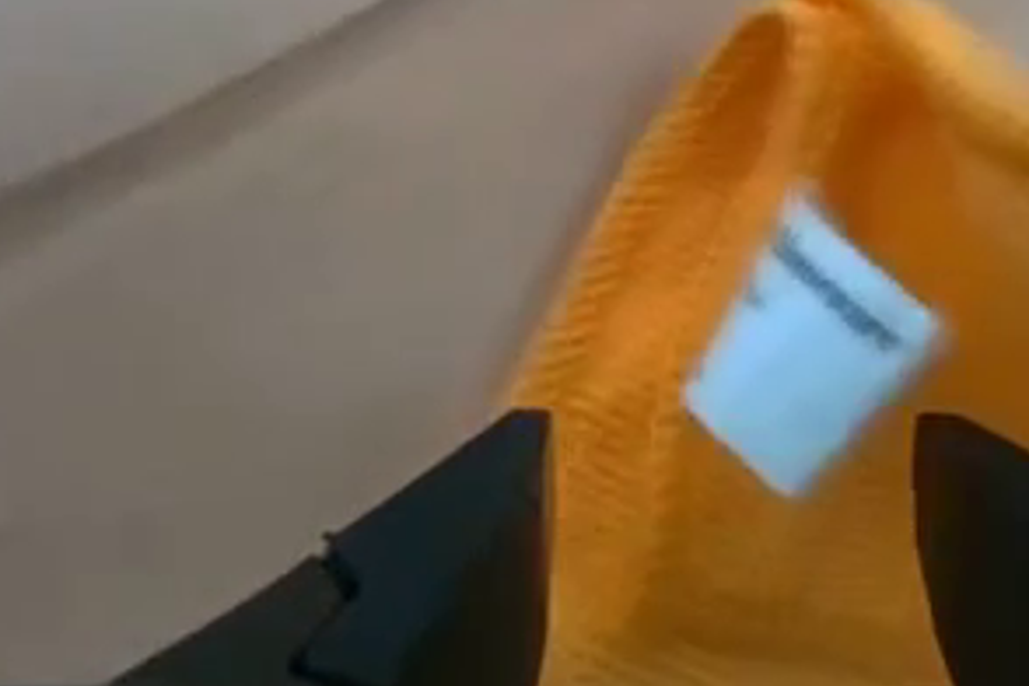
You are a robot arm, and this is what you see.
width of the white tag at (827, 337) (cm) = 2.4
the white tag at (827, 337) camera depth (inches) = 4.6
